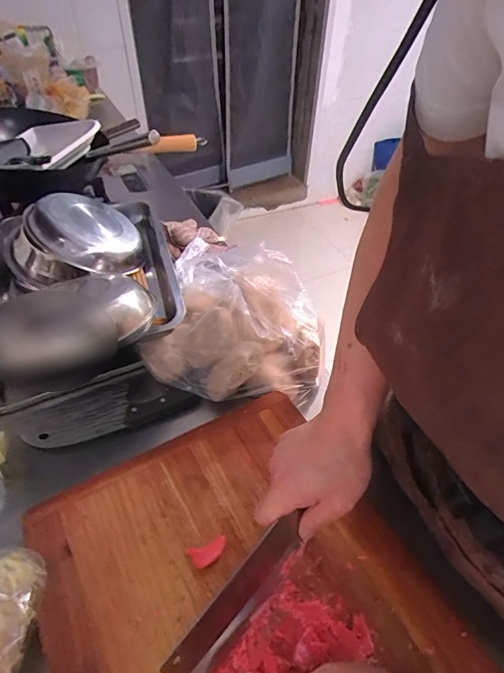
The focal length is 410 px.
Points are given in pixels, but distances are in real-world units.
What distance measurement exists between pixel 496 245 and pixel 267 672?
37.3cm

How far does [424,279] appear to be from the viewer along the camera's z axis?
0.768 feet

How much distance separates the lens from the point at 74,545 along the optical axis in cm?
42.8

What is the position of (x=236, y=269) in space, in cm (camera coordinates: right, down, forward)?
(-2.4, -10.4, 63.0)

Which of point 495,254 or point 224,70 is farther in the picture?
point 224,70

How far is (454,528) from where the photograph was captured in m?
0.321

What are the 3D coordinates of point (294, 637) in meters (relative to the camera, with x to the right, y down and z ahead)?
(0.039, 0.275, 0.371)

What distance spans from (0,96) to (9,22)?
0.367 metres

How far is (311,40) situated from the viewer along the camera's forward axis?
6.142 feet

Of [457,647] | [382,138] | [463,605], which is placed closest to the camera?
[457,647]

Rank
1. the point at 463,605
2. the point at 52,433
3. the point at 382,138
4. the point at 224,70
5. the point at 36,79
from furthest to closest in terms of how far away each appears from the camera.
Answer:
the point at 382,138, the point at 224,70, the point at 36,79, the point at 52,433, the point at 463,605

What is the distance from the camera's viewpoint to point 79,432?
0.539m

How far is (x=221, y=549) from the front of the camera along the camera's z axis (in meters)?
0.422

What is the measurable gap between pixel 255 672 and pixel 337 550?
133 millimetres

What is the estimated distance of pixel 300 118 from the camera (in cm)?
213.0

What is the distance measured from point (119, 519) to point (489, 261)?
43.2 cm

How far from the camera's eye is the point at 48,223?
632 mm

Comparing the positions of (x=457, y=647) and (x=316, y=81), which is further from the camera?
(x=316, y=81)

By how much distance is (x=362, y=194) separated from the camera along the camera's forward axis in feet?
7.942

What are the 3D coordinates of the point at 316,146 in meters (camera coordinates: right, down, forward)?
(0.348, -1.021, 2.178)

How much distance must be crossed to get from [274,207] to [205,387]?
1951mm

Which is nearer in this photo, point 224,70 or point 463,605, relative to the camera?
point 463,605

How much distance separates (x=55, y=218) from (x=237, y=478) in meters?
0.467
